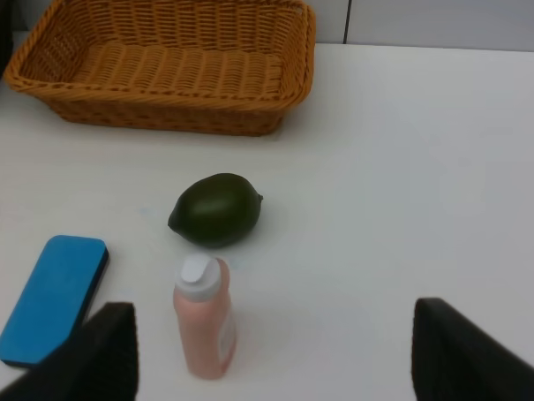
After img = np.fliplr(img), which side of the eraser at <52, 298> is the pink bottle at <205, 316> on, left or right?
A. left
B. right
A
For someone standing behind the camera and looking the same way, is the tan basket at <154, 109> to their left or right?
A. left
B. right
A
If I poke the tan basket at <154, 109> on its right side, will it slide toward the centre of the photo?
A. yes
B. no
B
Suppose a robot must pull the eraser at <52, 298>, not push it, so it lines up with the image centre. Which side of the eraser at <52, 298> should the gripper hold, right or left?
A. right
B. left
A
